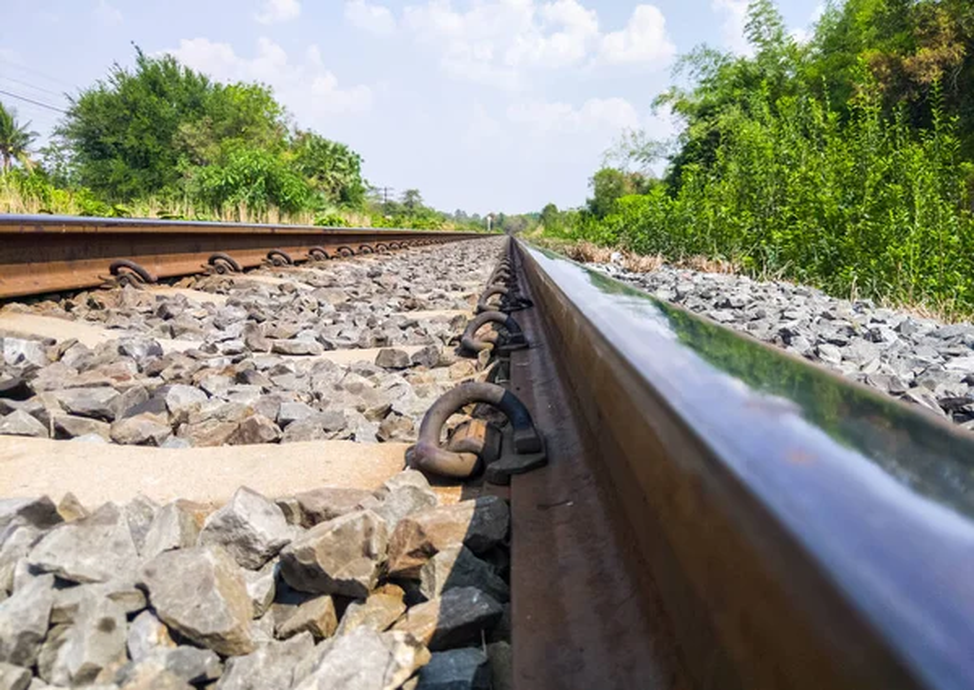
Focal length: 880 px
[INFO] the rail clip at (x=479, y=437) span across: 3.4 inches
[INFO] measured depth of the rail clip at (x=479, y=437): 24.3 inches
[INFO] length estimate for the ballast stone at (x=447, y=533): 3.3 inches
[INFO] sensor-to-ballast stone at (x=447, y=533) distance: 22.8 inches
